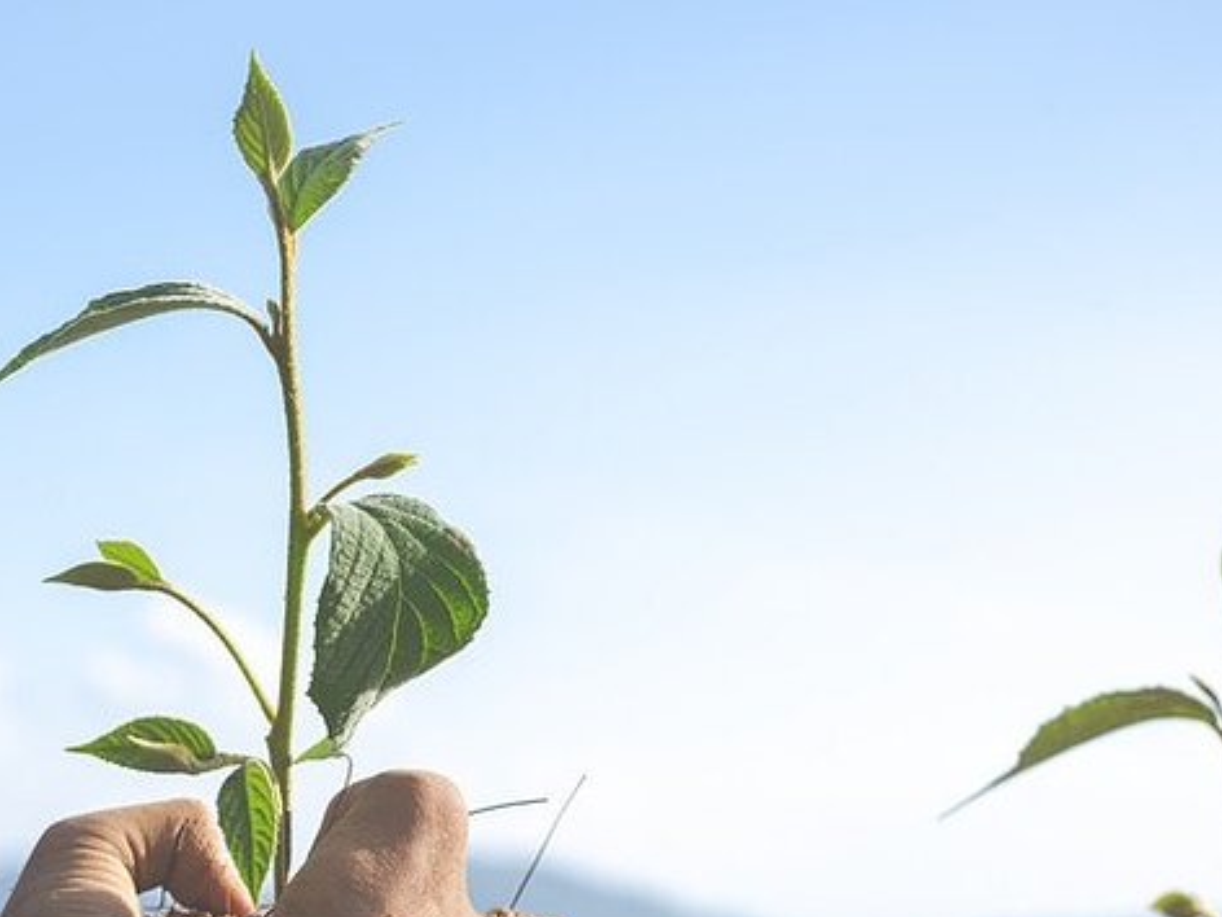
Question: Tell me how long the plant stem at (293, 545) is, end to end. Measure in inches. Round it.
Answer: It comes to about 7 in.

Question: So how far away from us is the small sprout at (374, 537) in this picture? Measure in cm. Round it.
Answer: Approximately 83 cm.

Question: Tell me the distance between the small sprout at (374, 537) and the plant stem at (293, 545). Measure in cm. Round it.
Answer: Just about 3 cm.

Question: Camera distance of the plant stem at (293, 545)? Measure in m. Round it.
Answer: 0.85 m or so.

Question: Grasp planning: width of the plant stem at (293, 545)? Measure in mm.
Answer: 5 mm

